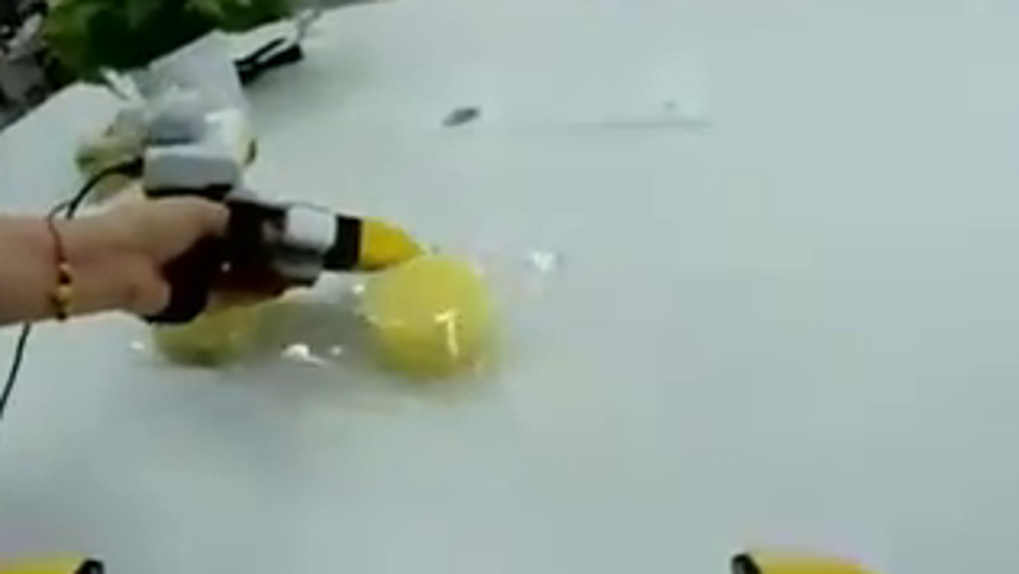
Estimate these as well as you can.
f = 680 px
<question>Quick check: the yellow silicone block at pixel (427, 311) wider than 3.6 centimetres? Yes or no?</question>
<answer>Yes</answer>
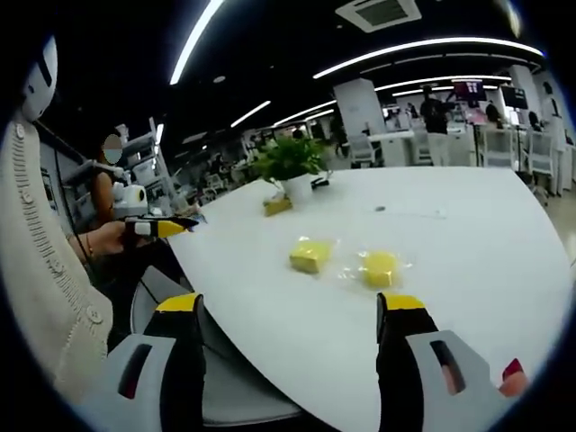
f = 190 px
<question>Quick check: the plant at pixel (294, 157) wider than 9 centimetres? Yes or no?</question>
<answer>Yes</answer>
